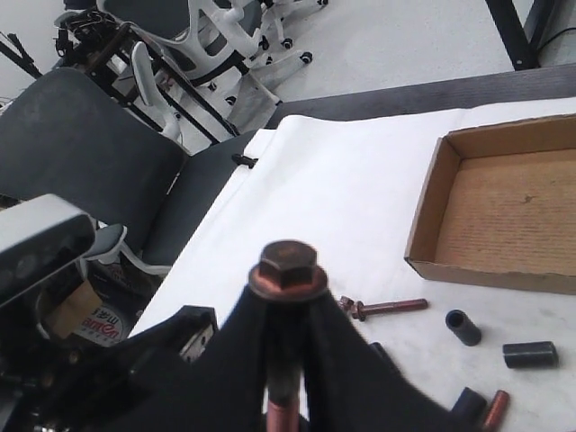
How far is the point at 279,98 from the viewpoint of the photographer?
252.9 cm

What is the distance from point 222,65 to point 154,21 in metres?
0.378

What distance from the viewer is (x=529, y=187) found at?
418mm

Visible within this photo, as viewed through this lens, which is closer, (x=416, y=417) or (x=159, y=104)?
(x=416, y=417)

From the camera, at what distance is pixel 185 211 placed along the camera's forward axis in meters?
1.500

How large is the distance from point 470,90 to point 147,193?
1294 millimetres

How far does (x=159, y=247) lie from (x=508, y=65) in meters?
1.369

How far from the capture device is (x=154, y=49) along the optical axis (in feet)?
6.871

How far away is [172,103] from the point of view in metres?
2.416

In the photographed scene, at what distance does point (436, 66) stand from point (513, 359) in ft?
5.525

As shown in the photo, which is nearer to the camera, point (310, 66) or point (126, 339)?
point (126, 339)

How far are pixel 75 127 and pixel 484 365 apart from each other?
4.819ft

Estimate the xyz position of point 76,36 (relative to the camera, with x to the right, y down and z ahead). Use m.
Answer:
(-0.937, -0.709, 1.961)

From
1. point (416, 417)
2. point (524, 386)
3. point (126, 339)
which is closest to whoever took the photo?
point (416, 417)

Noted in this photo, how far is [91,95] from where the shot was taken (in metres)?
1.551

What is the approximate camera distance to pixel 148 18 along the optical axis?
210.8 centimetres

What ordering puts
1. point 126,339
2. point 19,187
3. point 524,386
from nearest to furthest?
point 126,339 → point 524,386 → point 19,187

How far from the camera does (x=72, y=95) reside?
150.4 cm

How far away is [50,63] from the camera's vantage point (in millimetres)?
2312

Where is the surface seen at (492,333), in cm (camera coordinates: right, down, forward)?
(16.7, 11.2, 36.4)

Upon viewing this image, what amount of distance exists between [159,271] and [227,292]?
973 mm

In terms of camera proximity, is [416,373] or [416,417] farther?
[416,373]

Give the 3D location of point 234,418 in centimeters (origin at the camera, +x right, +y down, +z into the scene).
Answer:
(-0.8, 3.1, 6.2)
